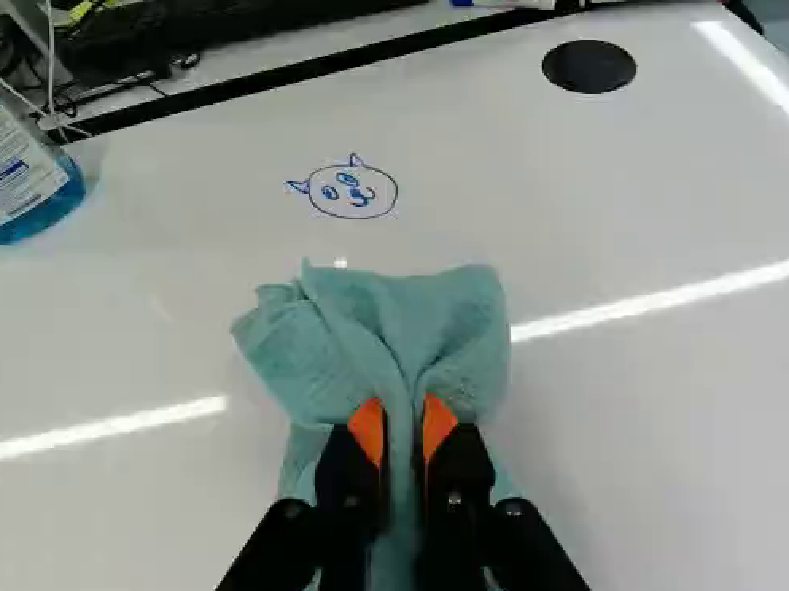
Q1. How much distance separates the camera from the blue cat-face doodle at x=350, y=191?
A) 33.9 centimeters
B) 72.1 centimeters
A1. A

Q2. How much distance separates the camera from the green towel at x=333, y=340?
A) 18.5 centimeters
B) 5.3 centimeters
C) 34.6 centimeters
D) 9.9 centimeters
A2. A

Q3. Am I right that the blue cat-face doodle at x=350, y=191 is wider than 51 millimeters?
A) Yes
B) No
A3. A

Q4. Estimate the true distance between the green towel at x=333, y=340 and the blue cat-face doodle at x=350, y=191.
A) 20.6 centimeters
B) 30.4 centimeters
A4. A

